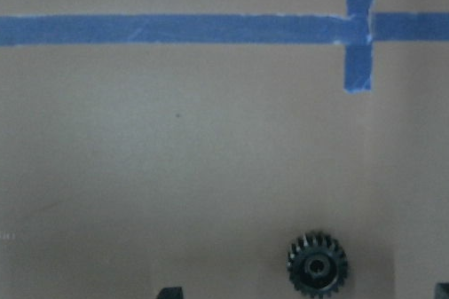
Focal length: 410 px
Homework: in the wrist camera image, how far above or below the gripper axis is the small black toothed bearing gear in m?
up by 0.016
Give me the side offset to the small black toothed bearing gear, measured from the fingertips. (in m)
right by 0.004
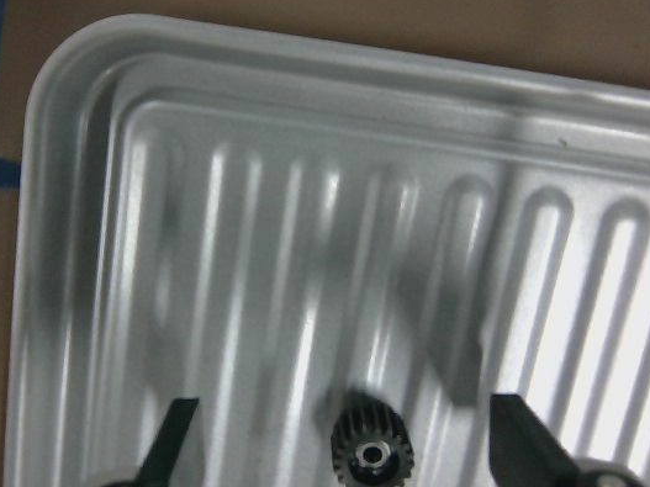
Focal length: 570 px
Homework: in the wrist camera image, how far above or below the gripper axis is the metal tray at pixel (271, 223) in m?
up by 0.055
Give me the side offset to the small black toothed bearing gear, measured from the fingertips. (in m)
right by 0.006
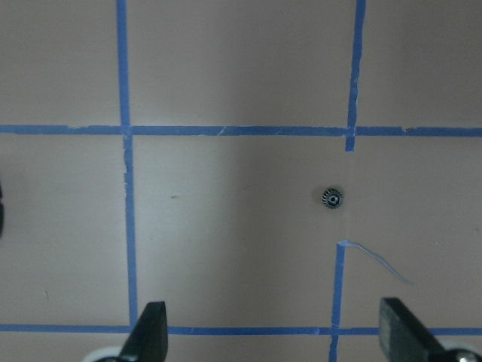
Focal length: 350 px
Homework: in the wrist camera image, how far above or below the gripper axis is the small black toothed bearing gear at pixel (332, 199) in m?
up by 0.012
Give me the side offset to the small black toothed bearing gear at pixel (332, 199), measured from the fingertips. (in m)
right by 0.086
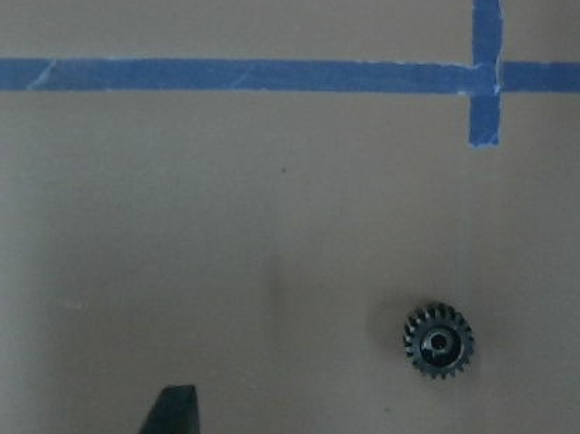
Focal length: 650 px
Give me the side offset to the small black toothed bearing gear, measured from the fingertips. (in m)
right by 0.018
